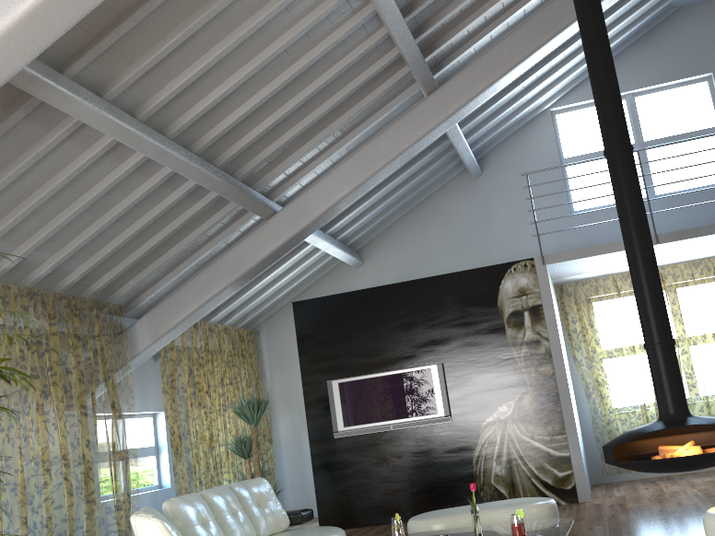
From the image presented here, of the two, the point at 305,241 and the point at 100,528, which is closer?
the point at 305,241

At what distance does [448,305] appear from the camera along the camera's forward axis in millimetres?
9075

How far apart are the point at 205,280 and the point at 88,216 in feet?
5.56

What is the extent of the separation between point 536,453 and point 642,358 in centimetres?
715

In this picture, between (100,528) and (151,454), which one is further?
(100,528)

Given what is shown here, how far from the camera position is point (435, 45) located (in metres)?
7.61

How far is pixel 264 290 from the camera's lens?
10499 mm

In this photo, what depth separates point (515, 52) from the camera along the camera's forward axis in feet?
25.1

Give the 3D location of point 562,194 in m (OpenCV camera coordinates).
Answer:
(2.67, -0.95, 10.57)

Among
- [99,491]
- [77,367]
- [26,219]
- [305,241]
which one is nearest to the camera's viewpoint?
[26,219]

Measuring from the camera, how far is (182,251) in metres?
8.27

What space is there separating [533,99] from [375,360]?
13.0 feet

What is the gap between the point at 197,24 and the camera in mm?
5387

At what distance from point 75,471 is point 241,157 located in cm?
591

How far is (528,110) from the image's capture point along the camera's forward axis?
34.8 ft

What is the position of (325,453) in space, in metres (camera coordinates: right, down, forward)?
(-0.36, 2.09, 9.21)

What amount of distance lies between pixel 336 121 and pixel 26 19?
4161 mm

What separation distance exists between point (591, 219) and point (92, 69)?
276 inches

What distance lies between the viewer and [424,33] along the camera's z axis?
7.22 m

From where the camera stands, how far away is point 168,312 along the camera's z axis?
8234 millimetres

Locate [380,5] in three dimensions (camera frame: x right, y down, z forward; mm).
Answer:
(169, -1956, 6052)

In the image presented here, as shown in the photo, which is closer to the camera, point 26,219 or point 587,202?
point 26,219

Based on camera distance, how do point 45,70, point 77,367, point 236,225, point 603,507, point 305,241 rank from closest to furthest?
point 45,70, point 603,507, point 236,225, point 305,241, point 77,367
